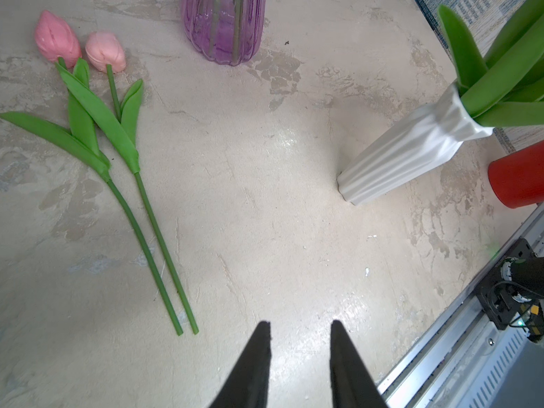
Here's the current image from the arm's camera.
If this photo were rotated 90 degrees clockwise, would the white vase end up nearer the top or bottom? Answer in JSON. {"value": "bottom"}
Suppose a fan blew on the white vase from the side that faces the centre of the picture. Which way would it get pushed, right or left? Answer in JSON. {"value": "right"}
